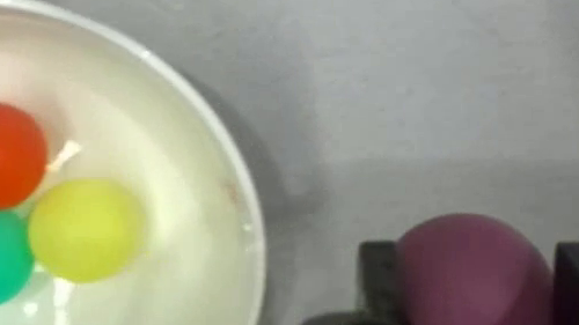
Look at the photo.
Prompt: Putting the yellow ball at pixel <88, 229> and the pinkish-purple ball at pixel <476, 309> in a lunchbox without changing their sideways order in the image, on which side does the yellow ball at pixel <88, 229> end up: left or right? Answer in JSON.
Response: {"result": "left"}

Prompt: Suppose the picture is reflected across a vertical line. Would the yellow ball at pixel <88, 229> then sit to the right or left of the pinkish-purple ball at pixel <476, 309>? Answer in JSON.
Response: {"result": "right"}

